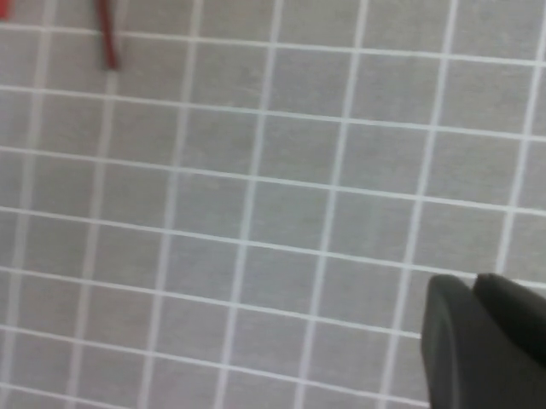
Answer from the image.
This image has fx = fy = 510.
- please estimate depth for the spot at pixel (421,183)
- 28.8 cm.
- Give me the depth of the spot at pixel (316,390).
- 31.1 cm.
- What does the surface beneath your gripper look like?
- It is a flat grey surface crossed by white grid lines.
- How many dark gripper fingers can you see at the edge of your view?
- I can see two dark gripper fingers.
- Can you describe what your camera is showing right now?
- I see a grey surface marked with a grid of white lines, most of it empty. Part of something red, with a thin dark red piece, shows at the top left. Dark gripper fingers come into view at the bottom right.
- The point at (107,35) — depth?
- 31.5 cm.
